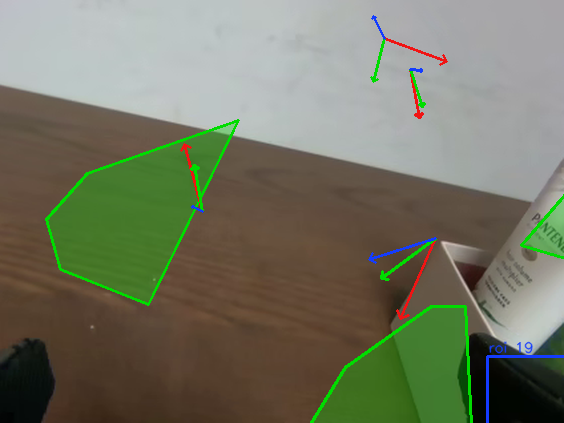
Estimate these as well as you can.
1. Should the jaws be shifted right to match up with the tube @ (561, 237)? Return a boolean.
True
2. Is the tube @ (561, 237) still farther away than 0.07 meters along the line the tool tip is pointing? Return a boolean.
True
